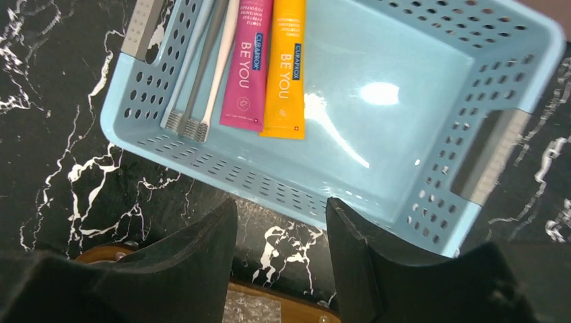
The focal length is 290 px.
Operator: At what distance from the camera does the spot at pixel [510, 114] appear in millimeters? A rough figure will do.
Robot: 225
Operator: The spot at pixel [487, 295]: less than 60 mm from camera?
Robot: Yep.
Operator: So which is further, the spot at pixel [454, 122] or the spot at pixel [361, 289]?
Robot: spot at pixel [454, 122]
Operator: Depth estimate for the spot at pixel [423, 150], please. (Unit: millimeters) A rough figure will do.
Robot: 305
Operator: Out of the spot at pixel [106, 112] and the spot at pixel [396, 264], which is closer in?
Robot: spot at pixel [396, 264]
